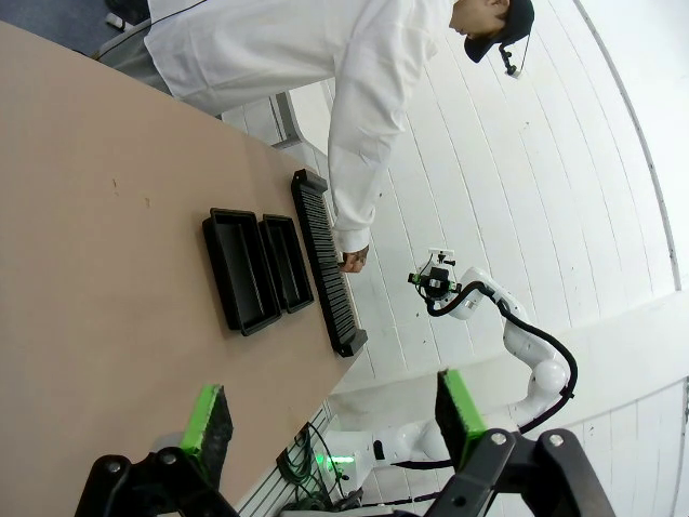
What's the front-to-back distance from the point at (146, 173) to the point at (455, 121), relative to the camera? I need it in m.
Roughly 1.61 metres farther from the camera.
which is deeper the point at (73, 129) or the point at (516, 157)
The more distant is the point at (516, 157).
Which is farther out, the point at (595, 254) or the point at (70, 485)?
The point at (595, 254), it's more distant.
